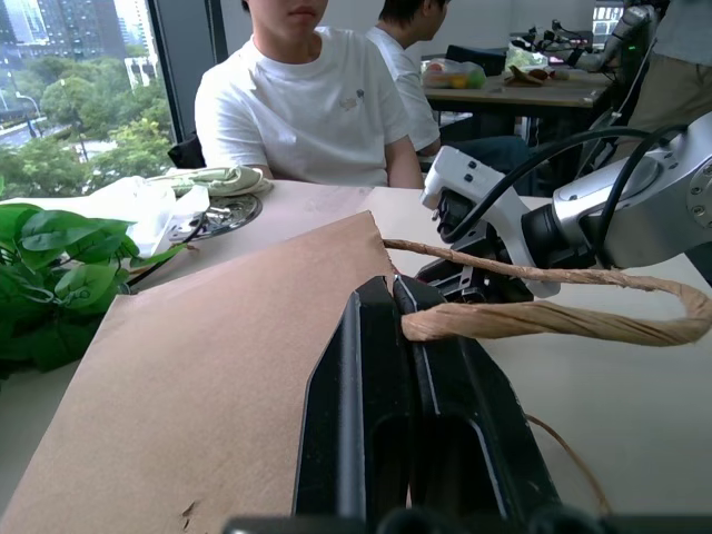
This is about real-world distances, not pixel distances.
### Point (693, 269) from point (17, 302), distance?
24.0 inches

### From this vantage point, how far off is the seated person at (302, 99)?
33.8 inches

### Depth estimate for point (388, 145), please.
36.6 inches

